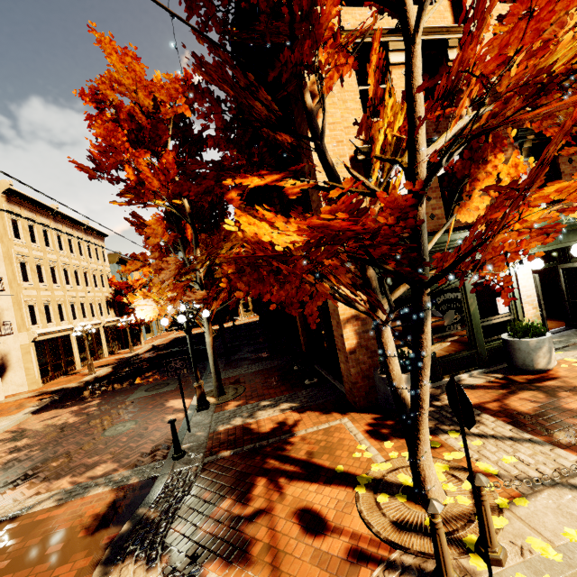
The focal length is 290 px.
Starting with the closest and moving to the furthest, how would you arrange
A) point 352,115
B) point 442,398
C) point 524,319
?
1. point 442,398
2. point 352,115
3. point 524,319

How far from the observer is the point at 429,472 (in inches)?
153

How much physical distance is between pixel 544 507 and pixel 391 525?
73.4 inches

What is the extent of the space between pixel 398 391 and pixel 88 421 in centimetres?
1156

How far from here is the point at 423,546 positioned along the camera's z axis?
132 inches

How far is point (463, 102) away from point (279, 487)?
18.4 feet

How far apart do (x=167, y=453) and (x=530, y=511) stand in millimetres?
7005

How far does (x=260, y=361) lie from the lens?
14094 mm

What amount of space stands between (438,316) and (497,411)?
441 inches

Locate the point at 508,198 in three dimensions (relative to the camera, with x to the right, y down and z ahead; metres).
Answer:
(1.38, -0.56, 1.81)

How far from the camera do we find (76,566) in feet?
13.8

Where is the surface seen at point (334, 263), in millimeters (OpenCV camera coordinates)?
(432, -235, 2740)

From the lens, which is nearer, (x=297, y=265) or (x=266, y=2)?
(x=297, y=265)

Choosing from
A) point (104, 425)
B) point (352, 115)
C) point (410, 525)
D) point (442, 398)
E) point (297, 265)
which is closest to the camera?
point (297, 265)

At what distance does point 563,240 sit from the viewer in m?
8.66

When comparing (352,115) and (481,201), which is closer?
(481,201)

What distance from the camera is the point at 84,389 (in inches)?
646

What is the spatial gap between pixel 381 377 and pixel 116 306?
35.0 meters

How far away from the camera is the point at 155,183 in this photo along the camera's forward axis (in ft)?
25.7

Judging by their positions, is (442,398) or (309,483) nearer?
(309,483)

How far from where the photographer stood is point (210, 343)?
386 inches

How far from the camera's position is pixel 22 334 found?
18.7 metres

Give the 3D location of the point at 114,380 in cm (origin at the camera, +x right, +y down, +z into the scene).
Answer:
(-1038, 547, 1725)
